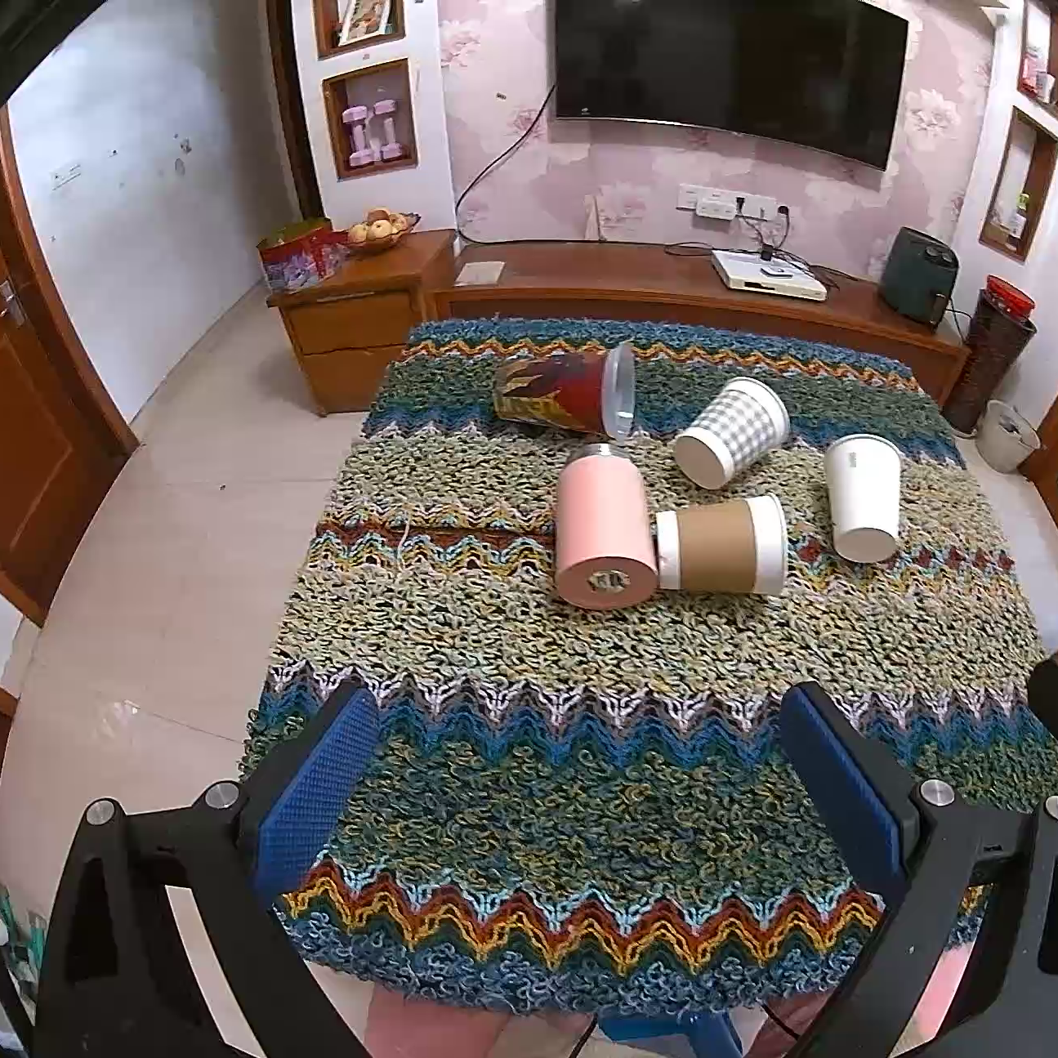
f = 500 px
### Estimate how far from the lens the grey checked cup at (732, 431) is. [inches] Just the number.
14.6

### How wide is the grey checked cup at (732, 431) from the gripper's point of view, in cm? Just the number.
6.0

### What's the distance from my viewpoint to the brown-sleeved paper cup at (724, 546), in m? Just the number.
0.309

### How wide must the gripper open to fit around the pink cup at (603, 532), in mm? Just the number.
60

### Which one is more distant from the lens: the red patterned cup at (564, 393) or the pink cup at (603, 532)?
red patterned cup

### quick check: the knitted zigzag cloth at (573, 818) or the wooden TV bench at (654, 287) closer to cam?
knitted zigzag cloth

